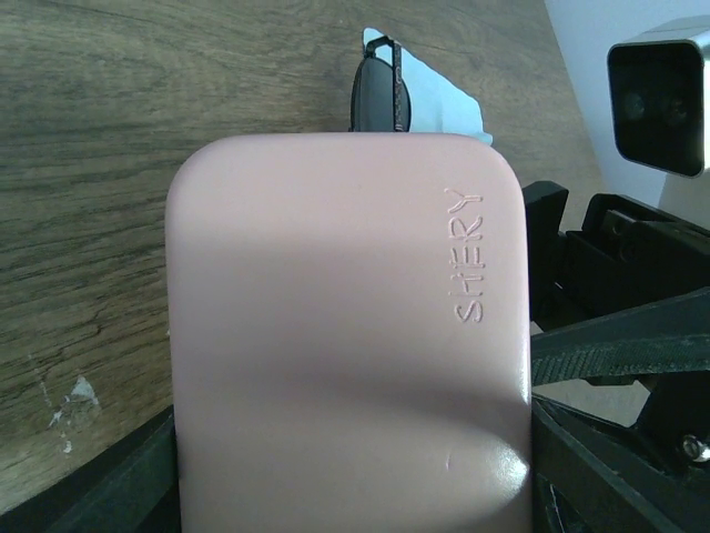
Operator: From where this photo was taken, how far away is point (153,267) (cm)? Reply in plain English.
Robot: Relative to the camera, point (153,267) sits at a depth of 16.6 centimeters.
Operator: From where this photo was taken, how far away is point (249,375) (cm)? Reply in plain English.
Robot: Relative to the camera, point (249,375) sits at a depth of 7.6 centimeters.
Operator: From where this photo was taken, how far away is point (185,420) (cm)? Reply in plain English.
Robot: Relative to the camera, point (185,420) sits at a depth of 7.6 centimeters.
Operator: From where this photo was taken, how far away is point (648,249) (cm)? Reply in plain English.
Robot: Relative to the camera, point (648,249) sits at a depth of 14.9 centimeters.
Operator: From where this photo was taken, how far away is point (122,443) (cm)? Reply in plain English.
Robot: Relative to the camera, point (122,443) sits at a depth of 7.4 centimeters.
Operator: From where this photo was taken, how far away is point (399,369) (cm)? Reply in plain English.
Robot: Relative to the camera, point (399,369) sits at a depth of 7.6 centimeters.
